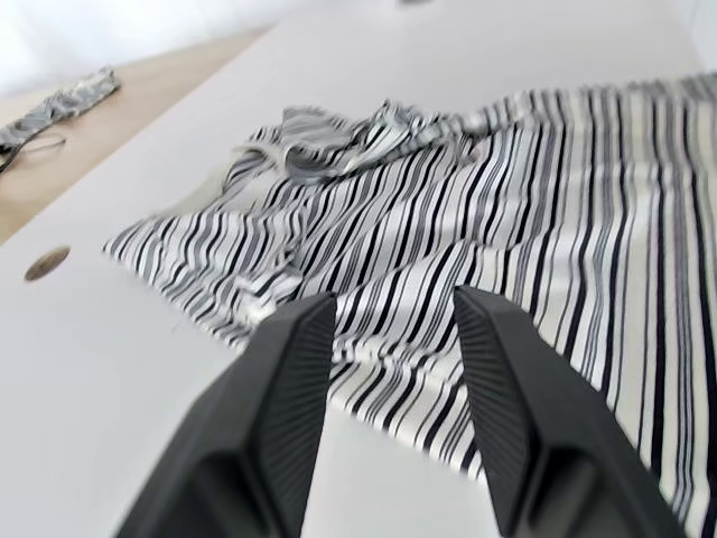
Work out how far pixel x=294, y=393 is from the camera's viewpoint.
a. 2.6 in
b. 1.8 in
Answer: a. 2.6 in
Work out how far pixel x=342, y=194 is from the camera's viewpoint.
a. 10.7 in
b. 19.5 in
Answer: a. 10.7 in
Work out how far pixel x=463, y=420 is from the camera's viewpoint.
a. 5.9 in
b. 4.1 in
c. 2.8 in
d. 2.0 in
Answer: a. 5.9 in
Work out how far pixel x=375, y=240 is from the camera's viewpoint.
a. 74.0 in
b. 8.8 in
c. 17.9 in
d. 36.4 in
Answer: b. 8.8 in
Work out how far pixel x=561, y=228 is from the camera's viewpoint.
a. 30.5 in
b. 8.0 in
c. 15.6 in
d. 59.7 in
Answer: b. 8.0 in
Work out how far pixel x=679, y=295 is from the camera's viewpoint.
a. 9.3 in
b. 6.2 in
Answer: b. 6.2 in
